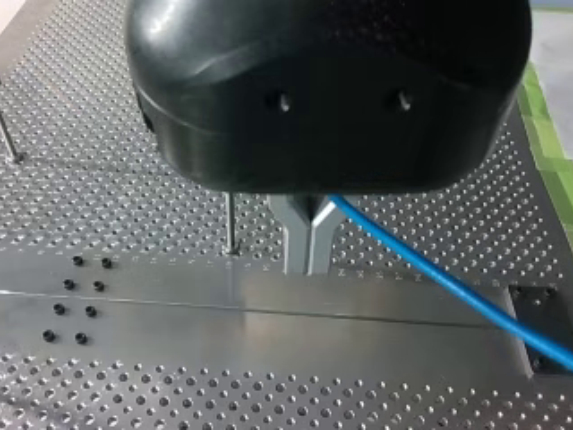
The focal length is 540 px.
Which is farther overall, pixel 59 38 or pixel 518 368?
pixel 59 38

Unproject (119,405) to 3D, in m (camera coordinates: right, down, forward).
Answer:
(-0.144, 0.164, 0.461)

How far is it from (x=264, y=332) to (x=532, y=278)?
0.292 m

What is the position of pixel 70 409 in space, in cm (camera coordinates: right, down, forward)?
(-18.4, 16.6, 45.7)

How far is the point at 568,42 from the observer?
37.37 inches

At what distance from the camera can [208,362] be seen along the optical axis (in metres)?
0.494

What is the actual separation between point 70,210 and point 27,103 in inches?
9.02

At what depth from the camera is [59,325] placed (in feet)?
1.679

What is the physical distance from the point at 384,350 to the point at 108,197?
35.5 cm

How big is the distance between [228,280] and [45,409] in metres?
0.204

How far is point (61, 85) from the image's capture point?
781 millimetres

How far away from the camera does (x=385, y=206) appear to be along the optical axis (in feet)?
2.123

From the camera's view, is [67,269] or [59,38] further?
[59,38]

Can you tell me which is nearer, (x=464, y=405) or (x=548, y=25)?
(x=464, y=405)

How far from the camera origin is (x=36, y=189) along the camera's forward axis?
2.084ft

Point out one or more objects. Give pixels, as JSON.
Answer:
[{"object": "blue cable", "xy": [462, 296]}]

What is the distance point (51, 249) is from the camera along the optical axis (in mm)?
574

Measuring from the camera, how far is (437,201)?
658 mm
